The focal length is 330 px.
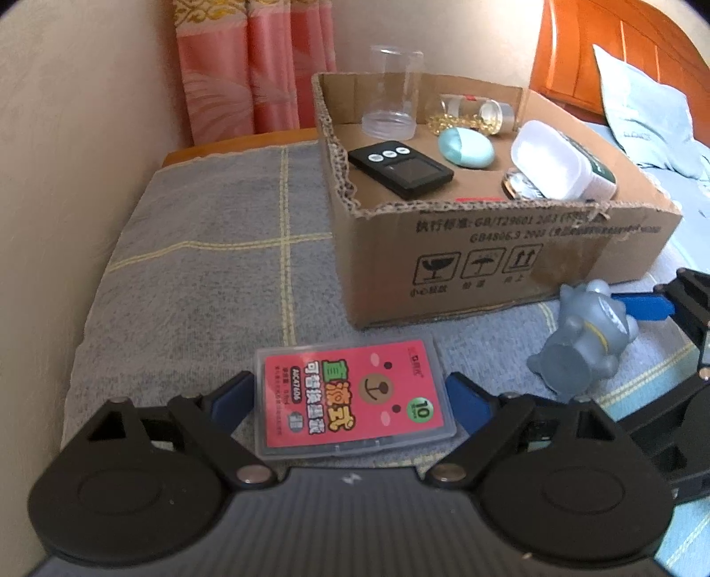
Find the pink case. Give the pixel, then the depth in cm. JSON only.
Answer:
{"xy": [355, 400], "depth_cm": 14.2}

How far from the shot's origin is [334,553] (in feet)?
0.131

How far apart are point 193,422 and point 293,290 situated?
0.120 m

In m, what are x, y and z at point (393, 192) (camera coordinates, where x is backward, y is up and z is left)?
(-0.220, 0.074, -0.030)

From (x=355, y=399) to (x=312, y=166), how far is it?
212 millimetres

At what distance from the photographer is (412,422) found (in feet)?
0.448

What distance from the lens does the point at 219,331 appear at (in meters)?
0.170

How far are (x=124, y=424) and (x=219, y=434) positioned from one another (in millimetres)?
29

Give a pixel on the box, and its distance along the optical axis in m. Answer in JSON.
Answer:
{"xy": [510, 248], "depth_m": 0.139}

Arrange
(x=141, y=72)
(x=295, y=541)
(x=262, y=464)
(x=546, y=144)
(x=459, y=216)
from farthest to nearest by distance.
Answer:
(x=141, y=72) > (x=546, y=144) > (x=459, y=216) > (x=262, y=464) > (x=295, y=541)

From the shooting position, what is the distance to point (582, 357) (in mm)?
122

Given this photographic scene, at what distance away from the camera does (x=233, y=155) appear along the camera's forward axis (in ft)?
0.957

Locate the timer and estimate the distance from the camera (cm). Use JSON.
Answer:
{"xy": [400, 168], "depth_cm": 22.4}

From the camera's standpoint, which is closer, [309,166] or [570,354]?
[570,354]

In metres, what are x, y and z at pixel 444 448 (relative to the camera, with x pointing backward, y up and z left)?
(-0.134, -0.067, -0.042)

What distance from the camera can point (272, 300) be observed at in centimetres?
18.4

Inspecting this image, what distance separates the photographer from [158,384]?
0.148 meters

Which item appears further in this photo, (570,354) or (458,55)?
(458,55)

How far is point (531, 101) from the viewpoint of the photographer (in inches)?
11.44

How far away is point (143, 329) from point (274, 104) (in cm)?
36.3
